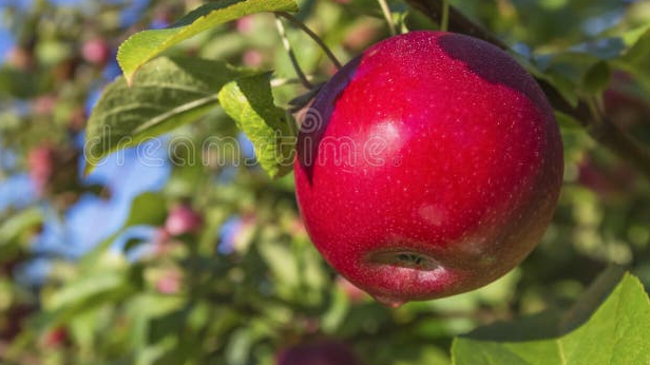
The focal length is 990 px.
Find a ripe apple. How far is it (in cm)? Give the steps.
Pixel: (427, 167)
Edge pixels: (337, 270), (516, 63)
Size in the image = sqrt((516 - 337)^2 + (270 - 63)^2) = 274 px
Actual size: about 7.1 cm
Depth = focal length * actual size / size in the image = 990 * 7.1 / 274 = 25.7 cm
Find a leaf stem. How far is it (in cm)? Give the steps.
Pixel: (291, 54)
Edge pixels: (275, 14), (307, 88)
Size in the image = sqrt((307 - 275)^2 + (88 - 14)^2) = 81 px
Actual size: about 2.5 cm
Depth = focal length * actual size / size in the image = 990 * 2.5 / 81 = 30.6 cm
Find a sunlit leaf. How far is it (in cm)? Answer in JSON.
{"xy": [193, 27], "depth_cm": 23.6}
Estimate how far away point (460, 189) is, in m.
0.25
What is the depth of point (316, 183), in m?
0.27
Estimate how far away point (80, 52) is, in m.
0.92
